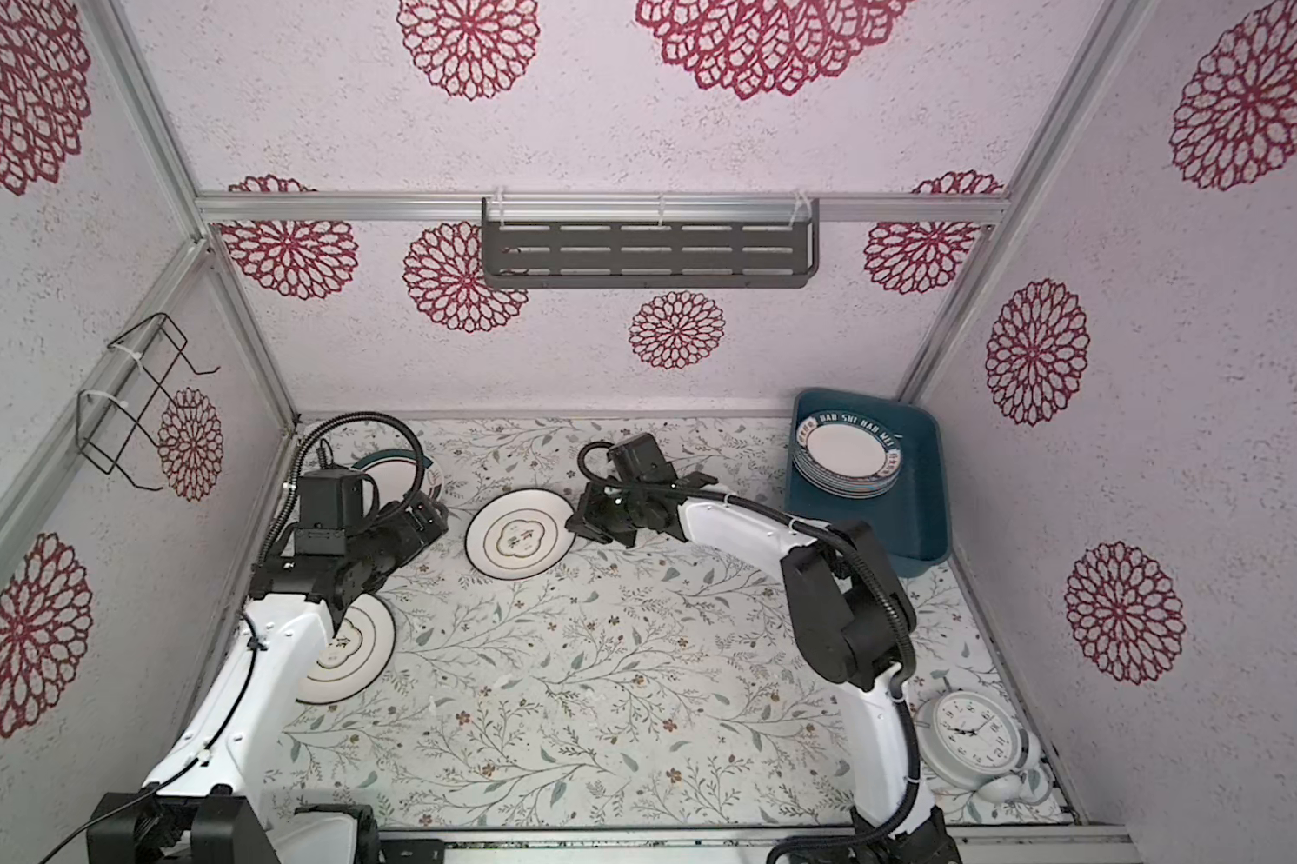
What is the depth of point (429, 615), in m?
0.98
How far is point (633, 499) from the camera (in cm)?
85.9
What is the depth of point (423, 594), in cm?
100.2
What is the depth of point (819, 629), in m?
0.57
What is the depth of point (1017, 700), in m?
0.94
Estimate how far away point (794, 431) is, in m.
1.14
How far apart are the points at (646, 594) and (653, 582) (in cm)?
2.7
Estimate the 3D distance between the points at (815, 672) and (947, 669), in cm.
44.8
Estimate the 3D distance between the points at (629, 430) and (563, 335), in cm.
21.7
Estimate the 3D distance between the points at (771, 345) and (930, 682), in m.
0.61
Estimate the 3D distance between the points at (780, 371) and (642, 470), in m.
0.56
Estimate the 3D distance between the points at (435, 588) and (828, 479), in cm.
66.8
